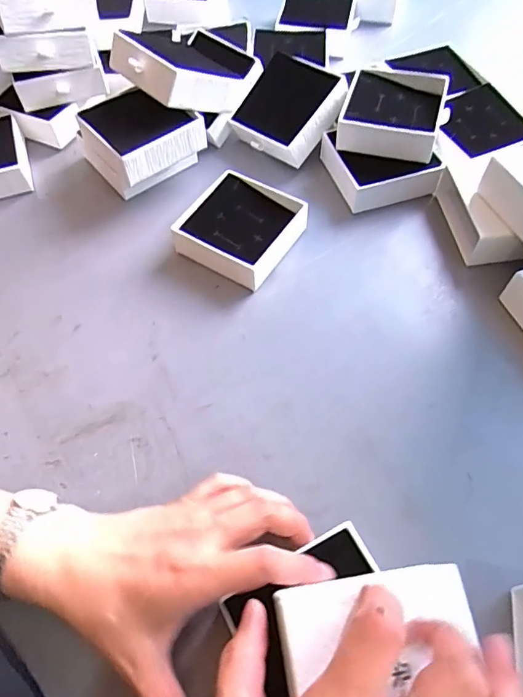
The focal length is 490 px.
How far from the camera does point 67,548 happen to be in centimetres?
26.5

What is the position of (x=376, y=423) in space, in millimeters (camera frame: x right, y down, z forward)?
(85, 56, 363)

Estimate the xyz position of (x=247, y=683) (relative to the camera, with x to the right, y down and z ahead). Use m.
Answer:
(-0.006, 0.149, 0.216)

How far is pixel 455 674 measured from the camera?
183 mm

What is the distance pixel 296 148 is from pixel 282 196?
0.07 meters

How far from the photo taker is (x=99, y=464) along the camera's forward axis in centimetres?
35.0

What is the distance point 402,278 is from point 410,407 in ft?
0.41

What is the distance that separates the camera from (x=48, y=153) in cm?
53.3

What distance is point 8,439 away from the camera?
0.36 m

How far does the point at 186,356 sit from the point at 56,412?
10.7 centimetres

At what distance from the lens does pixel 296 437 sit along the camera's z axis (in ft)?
1.17

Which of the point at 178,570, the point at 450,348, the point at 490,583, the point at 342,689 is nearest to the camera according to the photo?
the point at 342,689

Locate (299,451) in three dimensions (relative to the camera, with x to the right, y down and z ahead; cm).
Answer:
(2.8, 7.4, 35.0)

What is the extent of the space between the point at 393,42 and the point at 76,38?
40.7 centimetres

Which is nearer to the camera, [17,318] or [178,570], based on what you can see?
[178,570]

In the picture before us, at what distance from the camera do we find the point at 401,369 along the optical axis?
1.273 feet

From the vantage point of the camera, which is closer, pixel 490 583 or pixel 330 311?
pixel 490 583

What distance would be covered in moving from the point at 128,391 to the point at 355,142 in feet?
1.00

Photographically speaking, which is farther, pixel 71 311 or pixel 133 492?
pixel 71 311

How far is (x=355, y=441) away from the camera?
35.5 cm

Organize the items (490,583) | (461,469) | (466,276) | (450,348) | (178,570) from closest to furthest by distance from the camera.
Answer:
(178,570) < (490,583) < (461,469) < (450,348) < (466,276)

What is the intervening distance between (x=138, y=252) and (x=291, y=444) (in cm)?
23.3

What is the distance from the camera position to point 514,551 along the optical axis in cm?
31.6
